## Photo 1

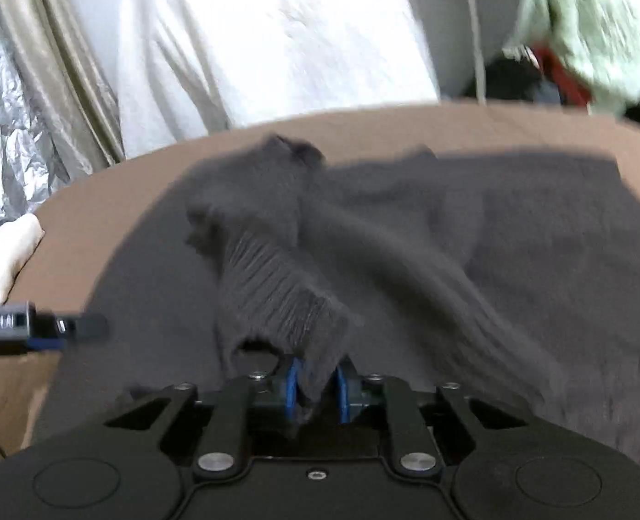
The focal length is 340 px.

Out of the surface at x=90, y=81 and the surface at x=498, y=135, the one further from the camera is the surface at x=90, y=81.
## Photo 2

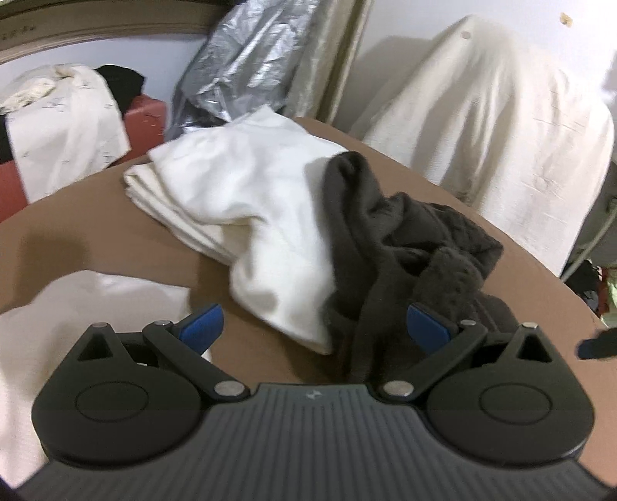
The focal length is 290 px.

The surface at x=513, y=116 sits 635 millimeters from the camera.
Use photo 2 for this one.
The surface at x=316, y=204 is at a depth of 329 millimeters.
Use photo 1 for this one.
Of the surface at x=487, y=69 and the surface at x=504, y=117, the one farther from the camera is the surface at x=487, y=69.
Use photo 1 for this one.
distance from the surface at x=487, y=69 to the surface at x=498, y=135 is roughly 641 millimeters
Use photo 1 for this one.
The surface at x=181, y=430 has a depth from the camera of 69 millimeters.
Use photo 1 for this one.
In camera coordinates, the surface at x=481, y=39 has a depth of 733 millimeters.
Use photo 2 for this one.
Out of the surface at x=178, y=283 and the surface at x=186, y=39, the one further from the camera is the surface at x=186, y=39.
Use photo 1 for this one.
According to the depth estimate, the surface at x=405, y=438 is 61 millimeters from the camera.
